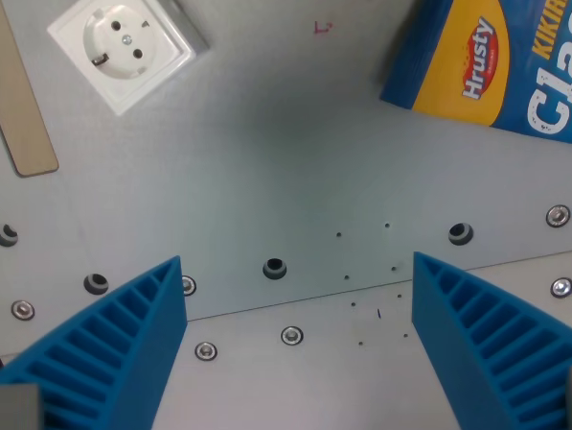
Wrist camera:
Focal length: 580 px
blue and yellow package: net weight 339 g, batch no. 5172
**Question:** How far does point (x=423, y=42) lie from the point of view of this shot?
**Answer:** Maybe 30.0 cm.

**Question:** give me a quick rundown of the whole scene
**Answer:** A grey metal work surface with holes and screws is seen from above, with two blue ribbed gripper fingers at the bottom corners. A white power socket and a flat beige strip are on the left. Part of a blue and yellow package is in the top right.

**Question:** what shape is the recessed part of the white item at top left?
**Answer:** The recessed part is round.

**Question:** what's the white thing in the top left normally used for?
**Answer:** Plugging in electrical devices

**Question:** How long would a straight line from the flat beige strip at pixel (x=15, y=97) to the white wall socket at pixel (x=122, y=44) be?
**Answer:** Roughly 7.5 cm in a straight line.

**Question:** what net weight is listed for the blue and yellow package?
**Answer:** The listed net weight is 339 g.

